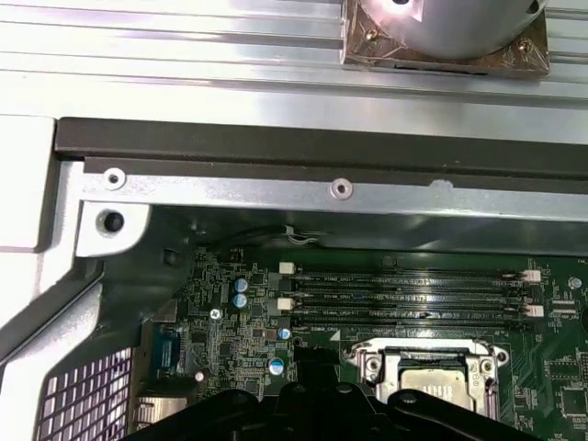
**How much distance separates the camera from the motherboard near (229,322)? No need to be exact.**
Somewhere near 0.22 metres.

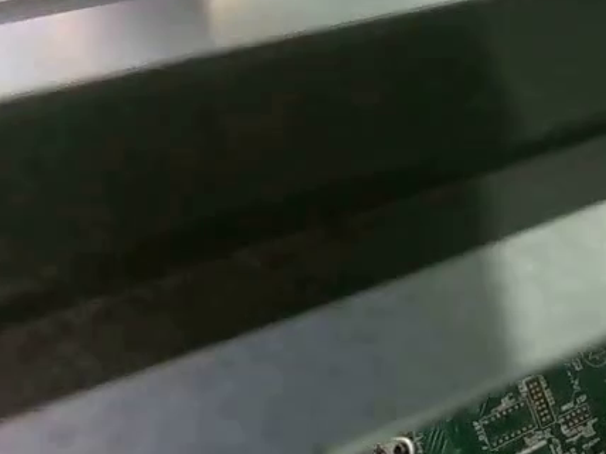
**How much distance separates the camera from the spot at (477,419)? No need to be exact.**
Somewhere near 0.19 metres.

